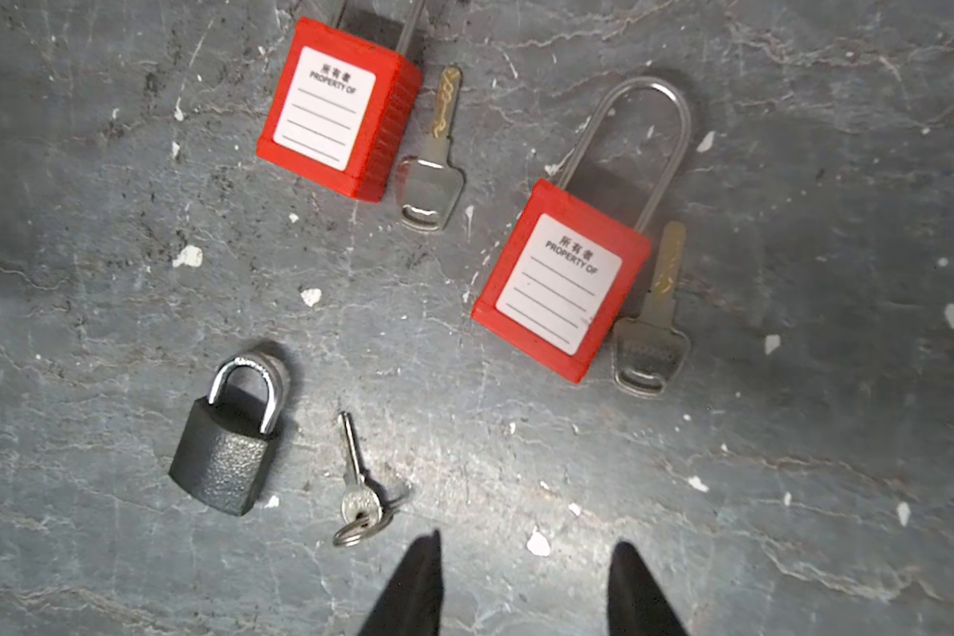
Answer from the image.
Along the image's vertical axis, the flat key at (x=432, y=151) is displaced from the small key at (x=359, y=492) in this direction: up.
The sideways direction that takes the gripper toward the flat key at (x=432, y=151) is left.
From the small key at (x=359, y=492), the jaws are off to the right as seen in the photo.
